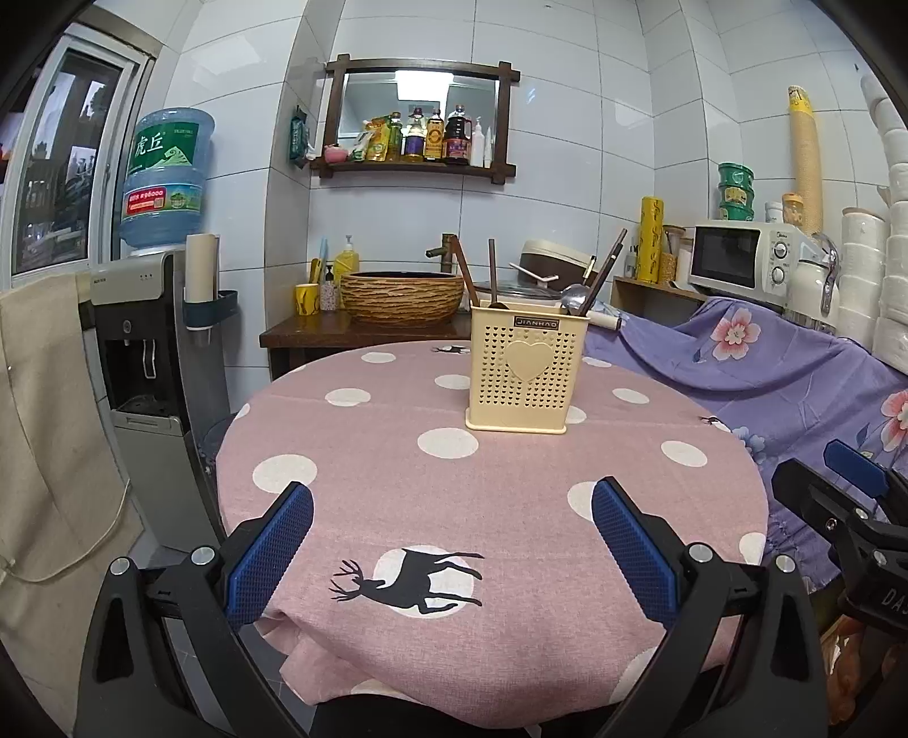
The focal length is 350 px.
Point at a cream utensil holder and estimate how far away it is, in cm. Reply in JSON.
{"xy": [521, 368], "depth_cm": 40.7}
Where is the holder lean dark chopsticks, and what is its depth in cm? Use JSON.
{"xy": [605, 273], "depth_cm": 38.5}
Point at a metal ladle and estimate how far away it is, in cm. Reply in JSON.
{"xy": [575, 296], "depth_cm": 42.4}
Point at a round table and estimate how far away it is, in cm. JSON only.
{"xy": [398, 489], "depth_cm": 31.7}
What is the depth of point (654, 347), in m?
0.867
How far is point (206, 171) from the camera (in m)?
0.702
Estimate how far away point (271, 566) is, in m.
0.078
